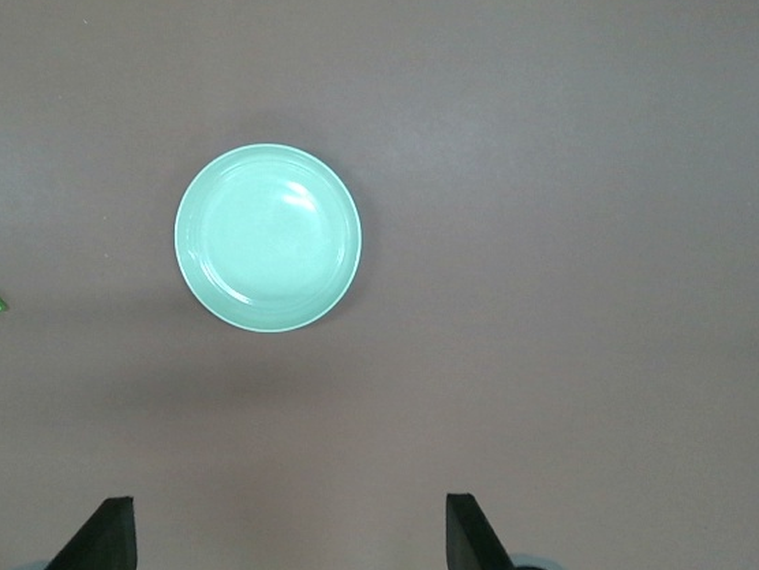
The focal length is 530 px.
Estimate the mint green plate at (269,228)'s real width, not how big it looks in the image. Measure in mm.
Somewhere near 196 mm.
